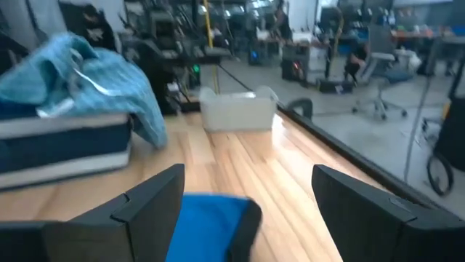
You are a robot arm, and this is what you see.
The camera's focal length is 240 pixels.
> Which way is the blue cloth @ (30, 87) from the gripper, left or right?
left
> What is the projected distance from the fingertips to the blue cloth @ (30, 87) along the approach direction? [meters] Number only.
0.220
